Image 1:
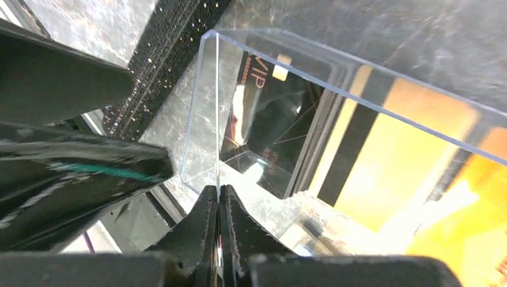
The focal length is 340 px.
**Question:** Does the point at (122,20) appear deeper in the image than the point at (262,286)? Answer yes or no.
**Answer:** Yes.

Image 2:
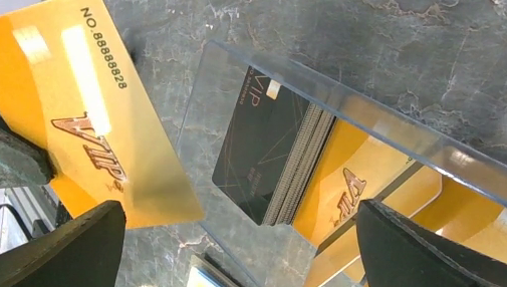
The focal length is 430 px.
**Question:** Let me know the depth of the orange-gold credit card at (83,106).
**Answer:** 13.6 cm.

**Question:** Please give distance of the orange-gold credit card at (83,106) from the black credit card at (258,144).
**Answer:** 12.9 cm.

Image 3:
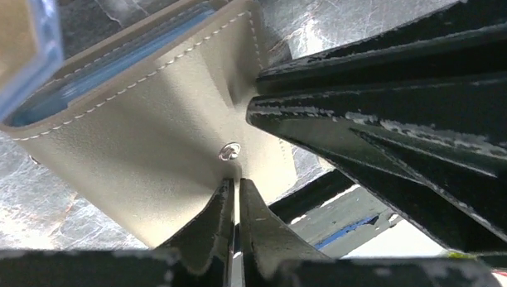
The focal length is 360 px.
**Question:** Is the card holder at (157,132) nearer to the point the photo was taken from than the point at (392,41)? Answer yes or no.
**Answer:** No.

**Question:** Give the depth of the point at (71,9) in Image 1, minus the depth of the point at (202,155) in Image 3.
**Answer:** 21.5 cm.

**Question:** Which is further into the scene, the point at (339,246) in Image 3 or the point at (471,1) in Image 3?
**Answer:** The point at (339,246) in Image 3.

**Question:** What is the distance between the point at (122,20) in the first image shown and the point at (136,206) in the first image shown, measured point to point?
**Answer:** 19.3 cm.

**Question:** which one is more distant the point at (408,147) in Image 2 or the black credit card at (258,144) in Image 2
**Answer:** The black credit card at (258,144) in Image 2.

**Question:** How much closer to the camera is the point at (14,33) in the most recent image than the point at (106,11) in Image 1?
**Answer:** 22.3 cm.

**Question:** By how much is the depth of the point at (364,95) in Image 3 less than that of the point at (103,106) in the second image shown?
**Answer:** 4.9 cm.

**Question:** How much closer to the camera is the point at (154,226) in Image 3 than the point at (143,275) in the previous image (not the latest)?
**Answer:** 27.0 cm.

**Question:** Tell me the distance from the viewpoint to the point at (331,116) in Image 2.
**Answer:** 23.6 cm.

